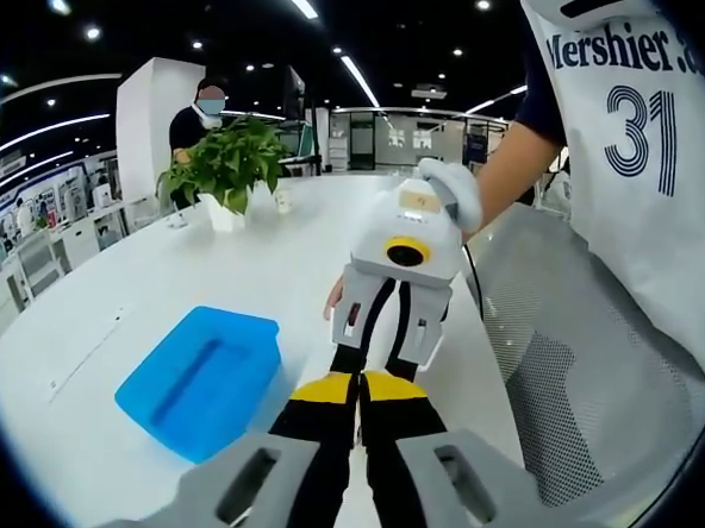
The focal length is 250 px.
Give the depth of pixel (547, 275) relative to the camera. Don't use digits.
two hundred sixty-one millimetres
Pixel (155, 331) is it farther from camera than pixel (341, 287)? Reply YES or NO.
YES
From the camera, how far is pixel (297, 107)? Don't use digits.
one thousand six hundred twenty-six millimetres
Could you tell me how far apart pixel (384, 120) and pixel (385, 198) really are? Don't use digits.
five thousand nine hundred seventy-eight millimetres
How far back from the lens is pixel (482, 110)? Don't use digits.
four thousand six hundred forty-two millimetres
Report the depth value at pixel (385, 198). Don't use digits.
one hundred forty-seven millimetres
